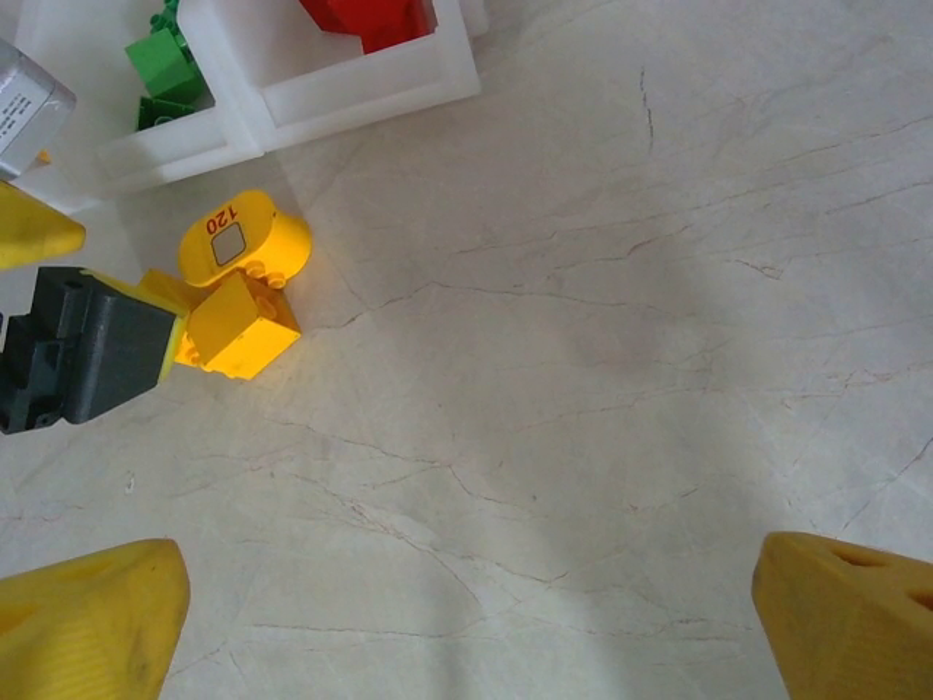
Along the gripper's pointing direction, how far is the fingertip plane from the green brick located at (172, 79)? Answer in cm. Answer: Approx. 30.6 cm.
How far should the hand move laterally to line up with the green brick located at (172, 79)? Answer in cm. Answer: Left: 17.4 cm.
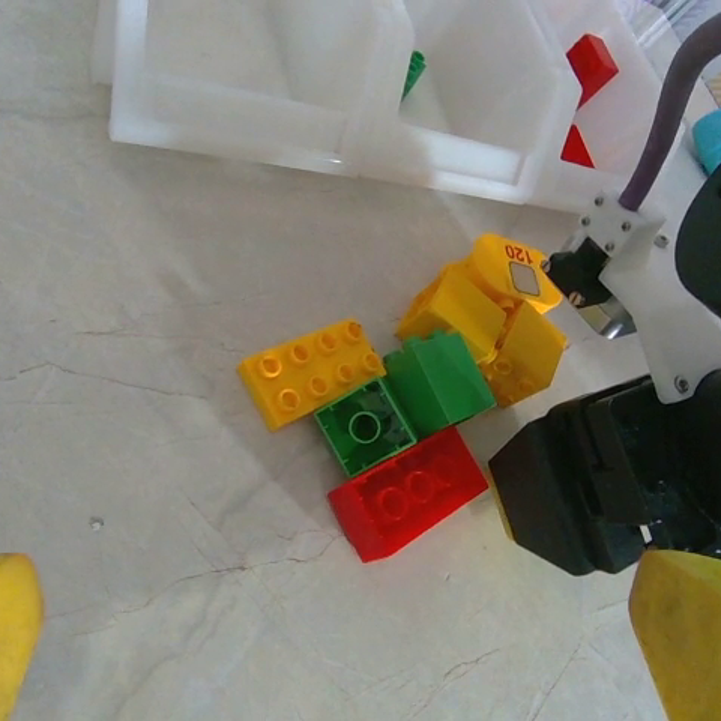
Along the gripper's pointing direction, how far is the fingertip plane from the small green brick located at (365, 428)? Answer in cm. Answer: Approx. 14.3 cm.
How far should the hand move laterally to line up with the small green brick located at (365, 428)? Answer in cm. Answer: Right: 1.5 cm.
